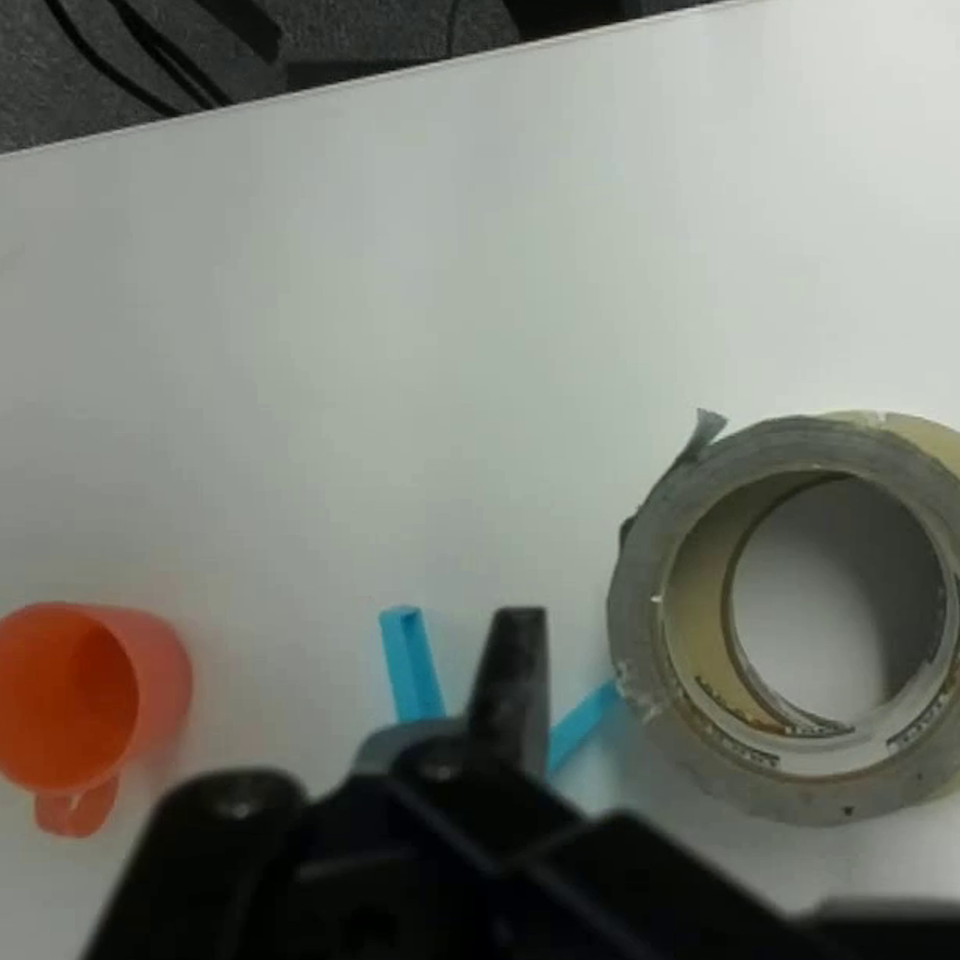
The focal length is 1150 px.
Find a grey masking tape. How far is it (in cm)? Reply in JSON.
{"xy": [802, 766], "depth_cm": 28.8}
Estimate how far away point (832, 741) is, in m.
0.304
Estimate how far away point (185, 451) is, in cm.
37.5
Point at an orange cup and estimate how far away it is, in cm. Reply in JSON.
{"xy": [80, 680], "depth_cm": 36.9}
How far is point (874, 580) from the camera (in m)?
0.347
